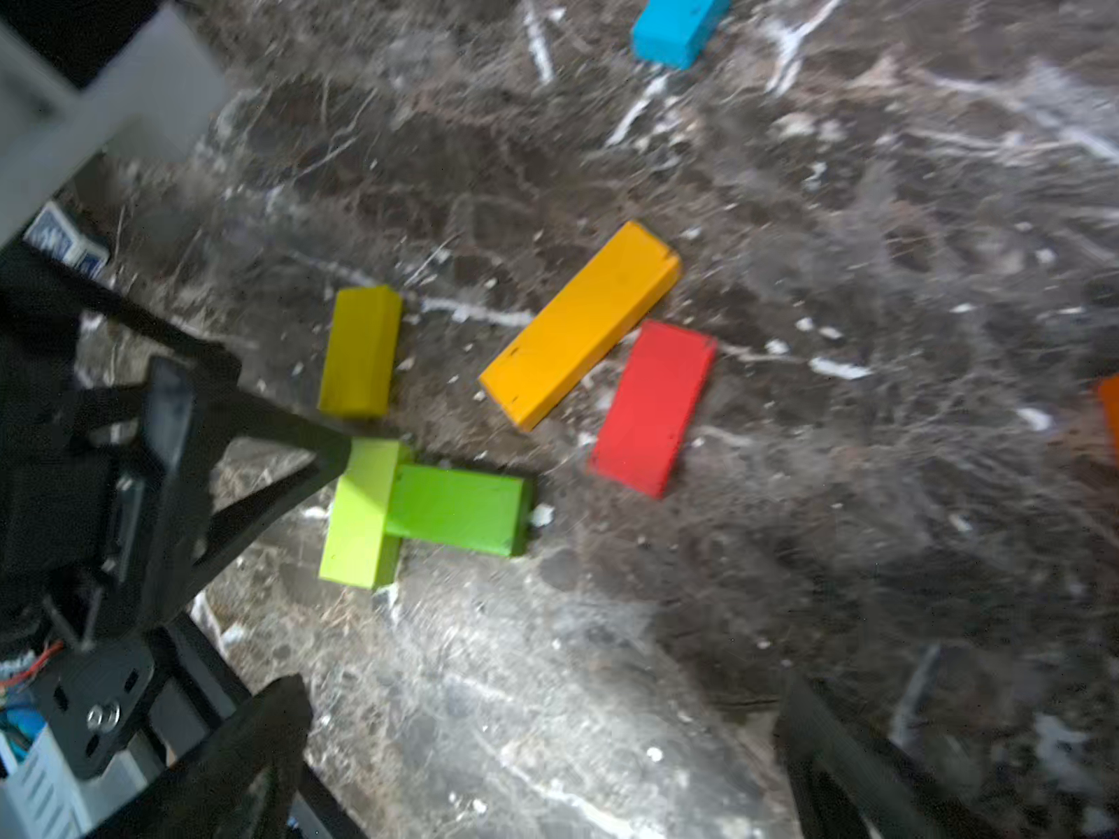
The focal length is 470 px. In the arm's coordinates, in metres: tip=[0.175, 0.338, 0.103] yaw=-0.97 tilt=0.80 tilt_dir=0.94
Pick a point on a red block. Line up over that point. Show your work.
Red block: at (672, 356)
Going straight down, the gripper lands at: (618, 644)
Offset right in the picture ~ 0.028 m
Offset up in the picture ~ 0.098 m
Picture right, in the arm's axes = (cos(yaw), sin(yaw)) = (cos(-0.97), sin(-0.97)) = (0.565, -0.825)
Picture up, in the arm's axes = (-sin(yaw), cos(yaw)) = (0.825, 0.565)
Move = offset right * picture right + offset up * picture up = 0.028 * (0.565, -0.825) + 0.098 * (0.825, 0.565) = (0.097, 0.032) m
New position = tip + move = (0.175, 0.338) + (0.097, 0.032) = (0.272, 0.370) m
Length of the move = sqrt(0.097**2 + 0.032**2) = 0.102 m
Lined up before moving (within 0.02 m)? 0.102 >= 0.02, so no
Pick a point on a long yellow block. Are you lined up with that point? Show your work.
Long yellow block: at (625, 277)
Going straight down, the gripper lands at: (618, 644)
Offset right in the picture ~ 0.012 m
Offset up in the picture ~ 0.132 m
Picture right, in the arm's axes = (cos(yaw), sin(yaw)) = (cos(-0.97), sin(-0.97)) = (0.565, -0.825)
Picture up, in the arm's axes = (-sin(yaw), cos(yaw)) = (0.825, 0.565)
Move = offset right * picture right + offset up * picture up = 0.012 * (0.565, -0.825) + 0.132 * (0.825, 0.565) = (0.116, 0.065) m
New position = tip + move = (0.175, 0.338) + (0.116, 0.065) = (0.291, 0.403) m
Length of the move = sqrt(0.116**2 + 0.065**2) = 0.133 m
Lined up (within 0.02 m)? 0.133 >= 0.02, so no
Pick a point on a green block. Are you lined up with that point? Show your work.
Green block: at (453, 508)
Going straight down, the gripper lands at: (618, 644)
Offset right in the picture ~ -0.063 m
Offset up in the picture ~ 0.047 m
Picture right, in the arm's axes = (cos(yaw), sin(yaw)) = (cos(-0.97), sin(-0.97)) = (0.565, -0.825)
Picture up, in the arm's axes = (-sin(yaw), cos(yaw)) = (0.825, 0.565)
Move = offset right * picture right + offset up * picture up = -0.063 * (0.565, -0.825) + 0.047 * (0.825, 0.565) = (0.003, 0.079) m
New position = tip + move = (0.175, 0.338) + (0.003, 0.079) = (0.178, 0.417) m
Length of the move = sqrt(0.003**2 + 0.079**2) = 0.079 m
Lined up (within 0.02 m)? 0.079 >= 0.02, so no
